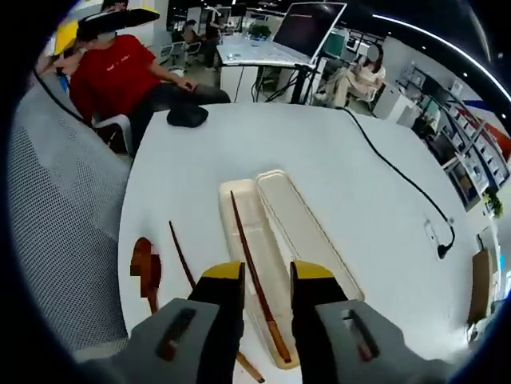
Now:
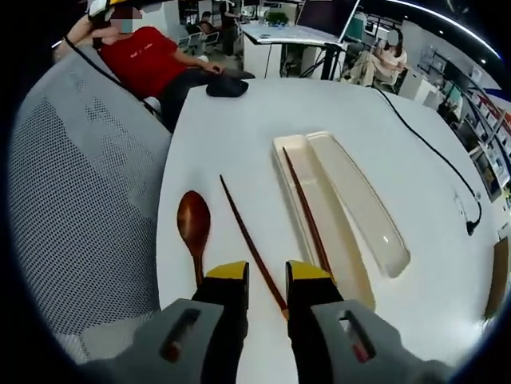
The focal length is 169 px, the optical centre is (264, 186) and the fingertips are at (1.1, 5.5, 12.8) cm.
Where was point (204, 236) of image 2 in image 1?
[156, 281]
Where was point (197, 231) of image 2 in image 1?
[149, 277]
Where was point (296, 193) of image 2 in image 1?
[239, 242]
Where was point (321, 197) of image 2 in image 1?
[265, 244]
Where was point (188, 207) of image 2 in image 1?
[140, 254]
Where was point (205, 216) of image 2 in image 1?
[155, 263]
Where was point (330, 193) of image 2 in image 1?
[273, 241]
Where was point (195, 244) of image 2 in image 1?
[149, 288]
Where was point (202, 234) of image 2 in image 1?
[154, 279]
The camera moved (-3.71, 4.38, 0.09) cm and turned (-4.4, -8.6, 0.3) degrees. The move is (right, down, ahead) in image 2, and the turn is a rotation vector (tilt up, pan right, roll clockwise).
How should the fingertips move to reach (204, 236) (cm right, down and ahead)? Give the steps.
Match in image 1: (156, 281)
Lens distortion: too large to triangulate
Estimated depth ≈ 16.4 cm
Right of the camera ≈ -6.3 cm
Down from the camera ≈ 5.2 cm
From the fingertips = (right, down, depth) - fingertips = (-6.3, 5.2, 16.4) - (1.1, 5.5, 12.8) = (-7.4, -0.3, 3.6) cm
Would closing now pinch that exact spot? no
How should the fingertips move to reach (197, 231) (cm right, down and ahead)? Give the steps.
Match in image 1: (149, 277)
Lens distortion: too large to triangulate
Estimated depth ≈ 16.4 cm
Right of the camera ≈ -7.0 cm
Down from the camera ≈ 4.7 cm
From the fingertips = (right, down, depth) - fingertips = (-7.0, 4.7, 16.4) - (1.1, 5.5, 12.8) = (-8.1, -0.8, 3.6) cm
Would closing now pinch that exact spot? no
